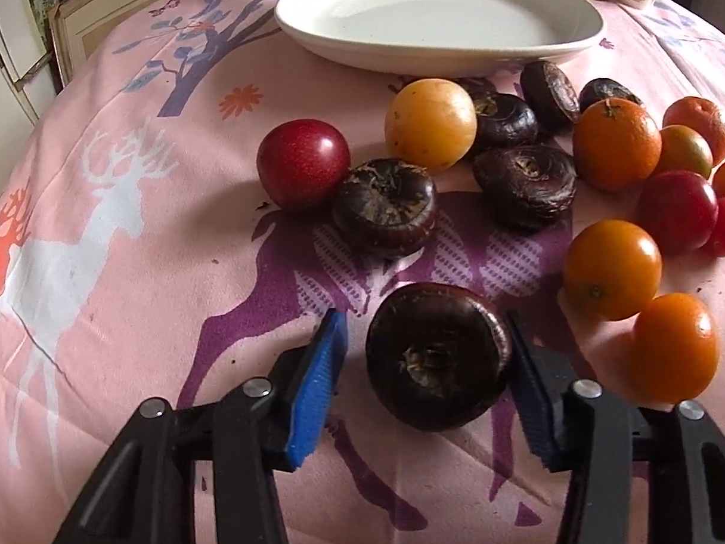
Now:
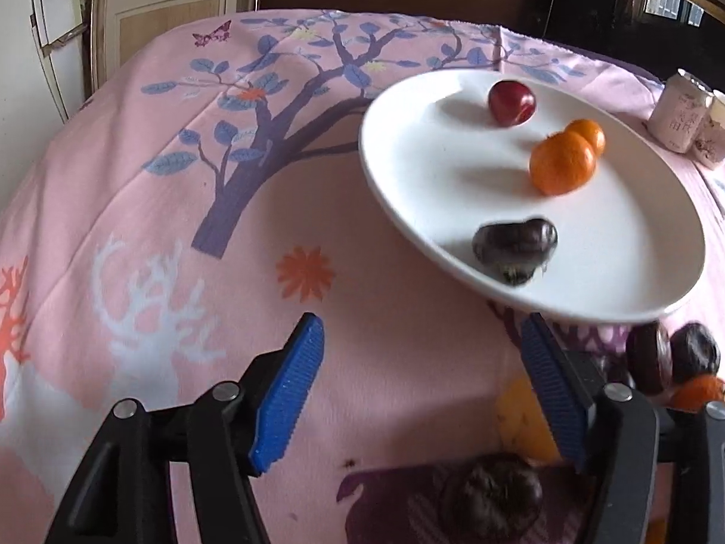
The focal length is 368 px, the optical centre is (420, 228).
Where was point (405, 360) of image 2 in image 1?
hidden
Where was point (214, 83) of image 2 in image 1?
[172, 30]
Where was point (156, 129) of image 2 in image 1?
[128, 68]
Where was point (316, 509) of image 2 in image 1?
[235, 251]
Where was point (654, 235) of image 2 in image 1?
[559, 36]
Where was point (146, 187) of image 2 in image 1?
[122, 100]
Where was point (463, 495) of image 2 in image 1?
[346, 185]
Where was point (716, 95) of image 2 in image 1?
out of view
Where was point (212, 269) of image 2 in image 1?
[172, 122]
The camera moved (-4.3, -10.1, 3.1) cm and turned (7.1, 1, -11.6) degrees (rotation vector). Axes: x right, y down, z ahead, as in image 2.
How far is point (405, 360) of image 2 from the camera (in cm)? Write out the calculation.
Same point in image 1: hidden, so can't triangulate
Estimated depth ≈ 16.1 cm
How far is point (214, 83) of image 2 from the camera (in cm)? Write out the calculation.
Same point in image 1: (172, 30)
Lens distortion: too large to triangulate
Estimated depth ≈ 29.8 cm
